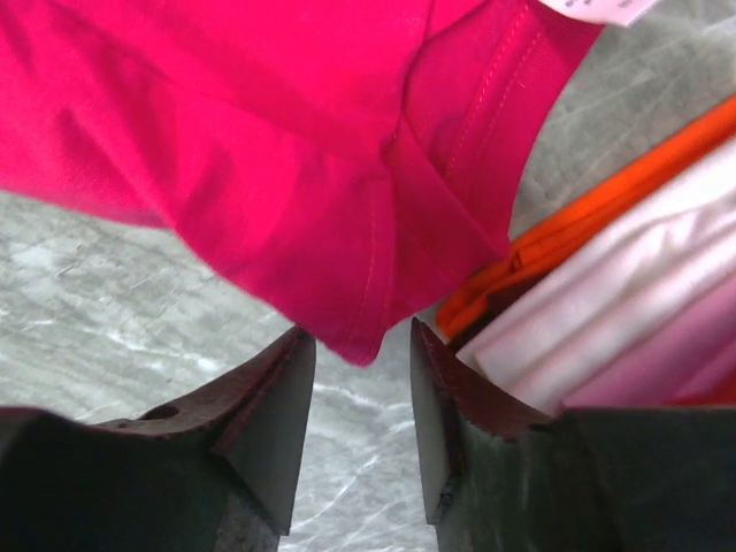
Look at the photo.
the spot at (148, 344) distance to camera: 17.5 cm
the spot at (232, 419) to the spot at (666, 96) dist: 16.0 cm
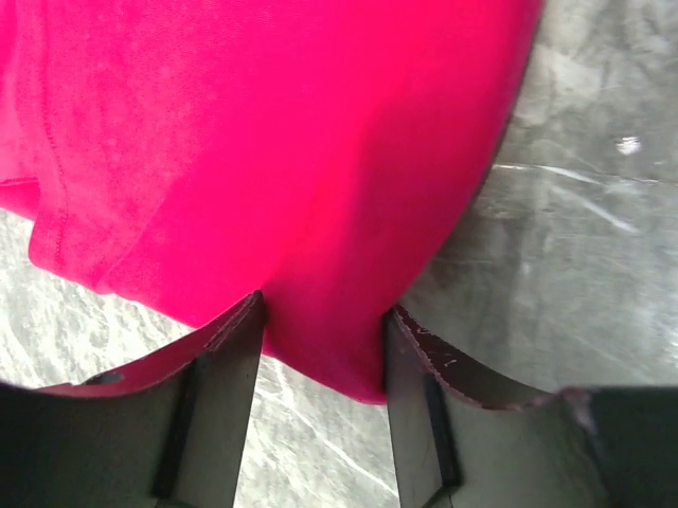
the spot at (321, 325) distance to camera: 14.3 cm
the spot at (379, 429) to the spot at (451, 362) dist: 8.9 cm
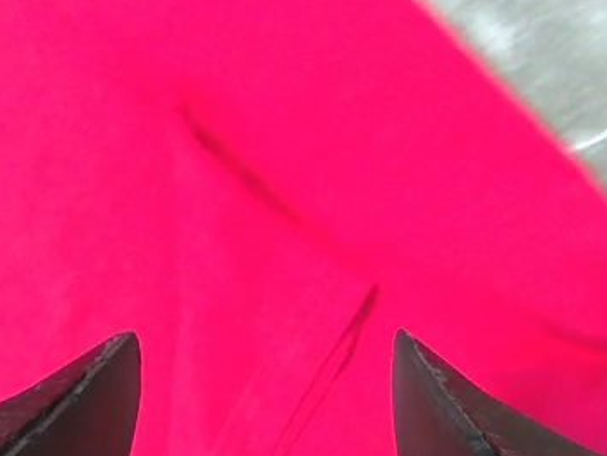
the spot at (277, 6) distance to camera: 27.6 cm
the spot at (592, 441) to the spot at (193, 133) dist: 19.7 cm
